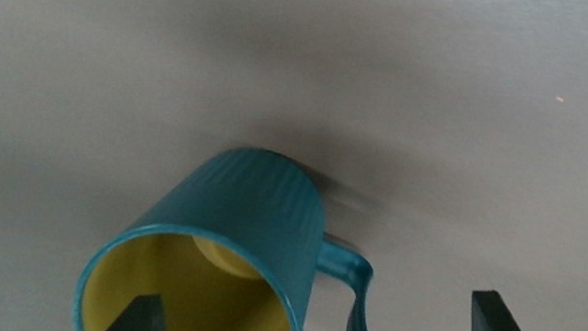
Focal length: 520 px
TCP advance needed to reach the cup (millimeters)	74
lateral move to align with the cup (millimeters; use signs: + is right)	-45
